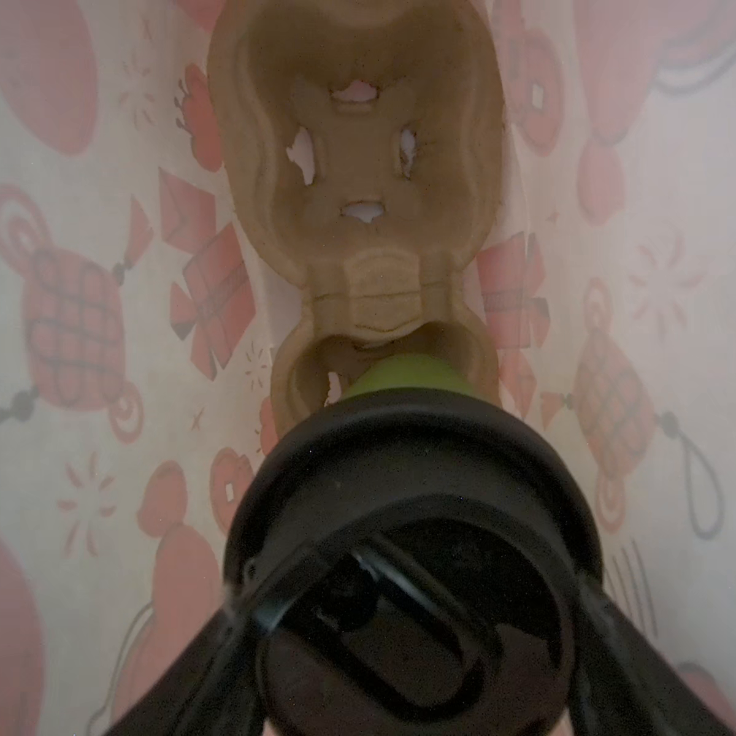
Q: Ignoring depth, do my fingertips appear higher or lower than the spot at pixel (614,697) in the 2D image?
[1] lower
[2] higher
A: 2
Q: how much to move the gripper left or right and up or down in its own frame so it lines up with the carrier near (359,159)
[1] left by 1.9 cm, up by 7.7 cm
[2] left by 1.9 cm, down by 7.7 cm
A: 1
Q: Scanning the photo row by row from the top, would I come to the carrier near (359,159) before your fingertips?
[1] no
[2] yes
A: 2
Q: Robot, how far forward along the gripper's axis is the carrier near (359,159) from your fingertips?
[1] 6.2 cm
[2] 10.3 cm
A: 2
